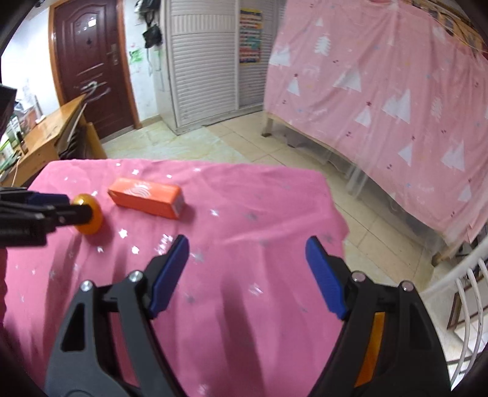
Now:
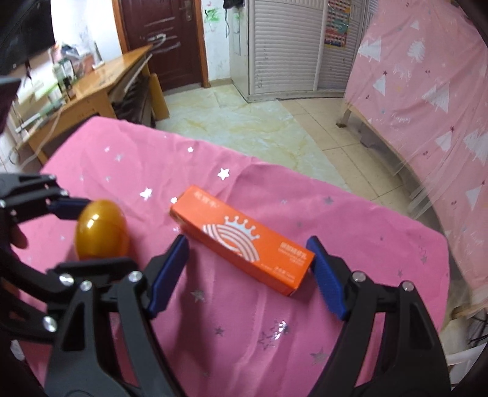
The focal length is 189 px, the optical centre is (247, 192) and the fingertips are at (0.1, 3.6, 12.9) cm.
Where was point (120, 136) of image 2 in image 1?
[72, 169]
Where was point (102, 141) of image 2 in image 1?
[61, 175]
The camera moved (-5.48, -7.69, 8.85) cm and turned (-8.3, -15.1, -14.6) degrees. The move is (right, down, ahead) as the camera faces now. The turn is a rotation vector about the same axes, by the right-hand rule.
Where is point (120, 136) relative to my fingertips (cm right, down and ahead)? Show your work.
Match in image 1: (72, 169)
Lens distortion: too large to triangulate
Depth: about 20.4 cm
Right of the camera: about -17.2 cm
Down from the camera: about -7.5 cm
Offset = (right, down, depth) - fingertips = (-17.2, -7.5, 20.4) - (0.1, 3.6, 12.9) = (-17.3, -11.1, 7.5) cm
Is that point where the fingertips would close? no
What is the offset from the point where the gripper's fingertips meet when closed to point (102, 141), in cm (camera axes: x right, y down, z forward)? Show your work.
Match in image 1: (61, 175)
Lens distortion: too large to triangulate
Depth: about 20.3 cm
Right of the camera: about -20.6 cm
Down from the camera: about -7.3 cm
Offset = (right, down, depth) - fingertips = (-20.6, -7.3, 20.3) - (0.1, 3.6, 12.9) = (-20.7, -10.9, 7.4) cm
Is that point where the fingertips would close? no
